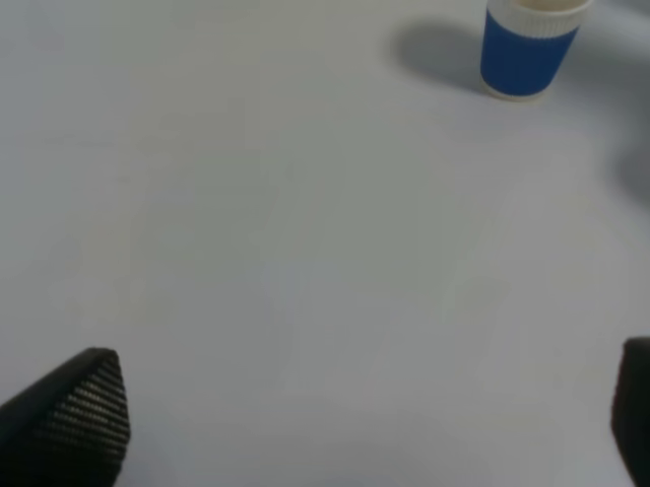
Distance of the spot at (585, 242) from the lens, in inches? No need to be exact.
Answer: 16
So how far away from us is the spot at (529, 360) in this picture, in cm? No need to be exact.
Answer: 34
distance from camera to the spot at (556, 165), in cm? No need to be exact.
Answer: 44
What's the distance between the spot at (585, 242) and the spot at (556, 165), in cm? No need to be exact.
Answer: 7
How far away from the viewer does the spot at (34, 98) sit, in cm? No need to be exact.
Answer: 49
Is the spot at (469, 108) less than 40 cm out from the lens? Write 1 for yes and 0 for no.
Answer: 0
